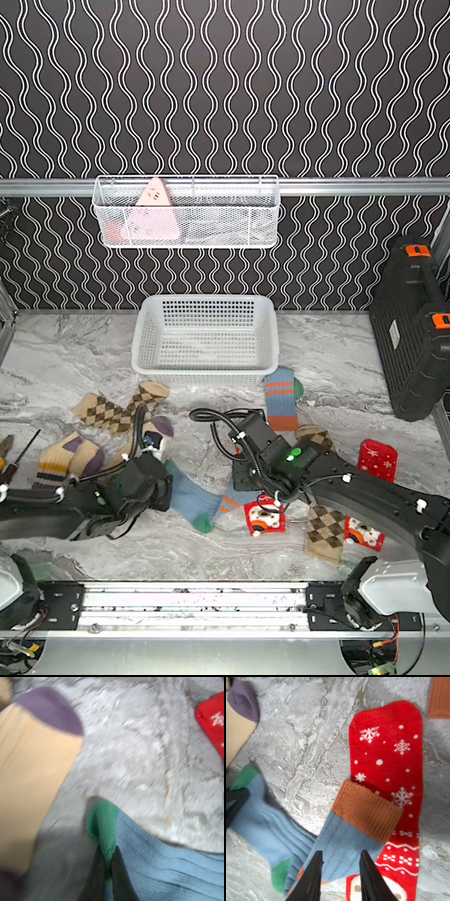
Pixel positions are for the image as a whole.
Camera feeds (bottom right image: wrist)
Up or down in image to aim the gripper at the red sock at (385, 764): up
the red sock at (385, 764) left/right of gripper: right
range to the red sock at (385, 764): 5.9 inches
